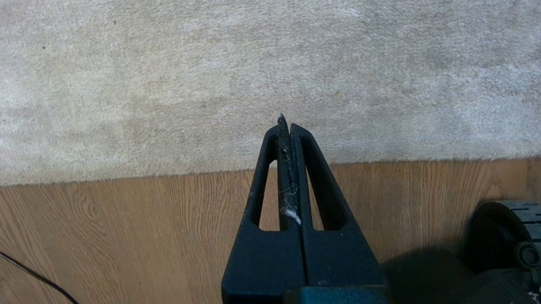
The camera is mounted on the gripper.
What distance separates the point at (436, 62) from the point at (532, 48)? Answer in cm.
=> about 11.4 cm
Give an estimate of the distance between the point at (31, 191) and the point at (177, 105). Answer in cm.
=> about 32.3 cm
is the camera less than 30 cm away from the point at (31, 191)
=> no
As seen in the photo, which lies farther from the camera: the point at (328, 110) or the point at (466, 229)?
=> the point at (466, 229)
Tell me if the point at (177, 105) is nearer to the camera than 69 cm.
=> yes
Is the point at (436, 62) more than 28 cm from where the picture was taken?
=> yes
